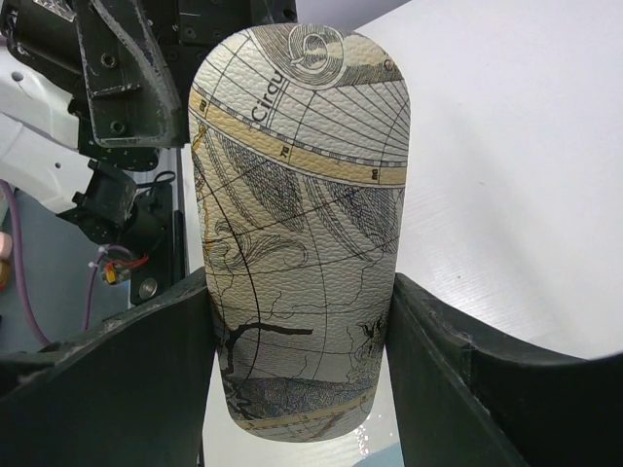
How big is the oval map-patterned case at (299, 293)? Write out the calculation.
True size ≈ 13.2 cm
Edges: (299, 24), (299, 441)
Size in pixels = 441 - 24 = 417 px
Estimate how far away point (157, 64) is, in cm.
14.8
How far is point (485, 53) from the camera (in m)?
0.502
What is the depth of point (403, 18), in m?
0.593
